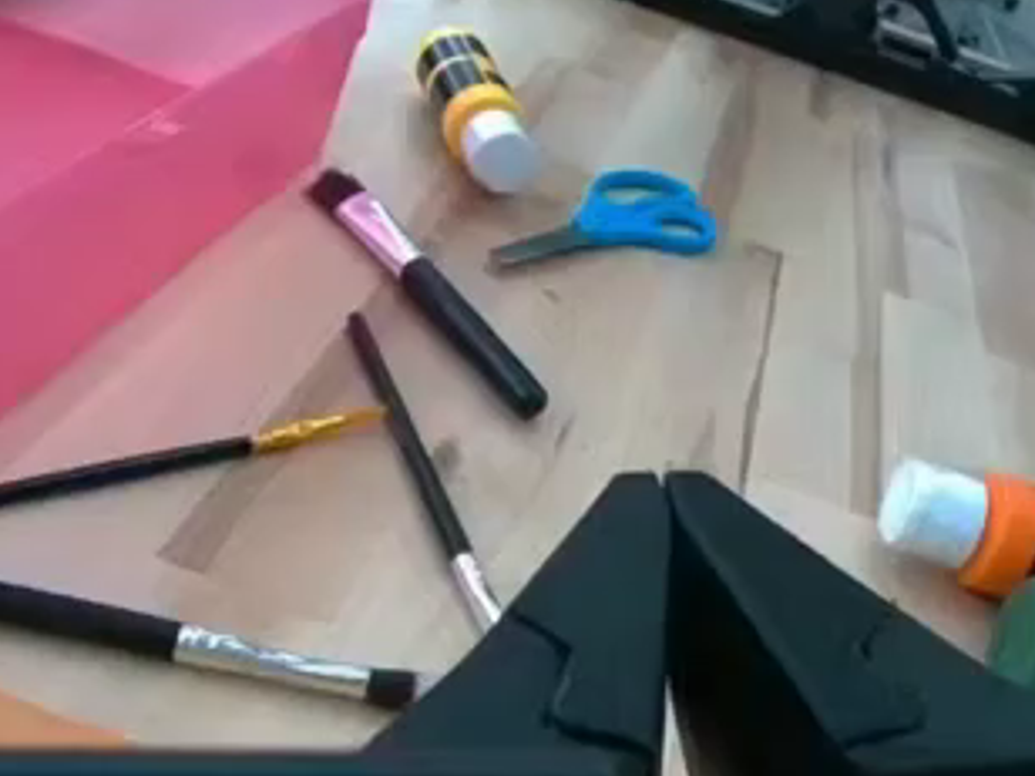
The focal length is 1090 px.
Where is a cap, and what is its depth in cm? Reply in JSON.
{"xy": [932, 519], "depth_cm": 30.4}
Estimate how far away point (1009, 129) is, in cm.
69.3
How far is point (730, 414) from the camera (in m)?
0.35
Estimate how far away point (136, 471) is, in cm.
26.5
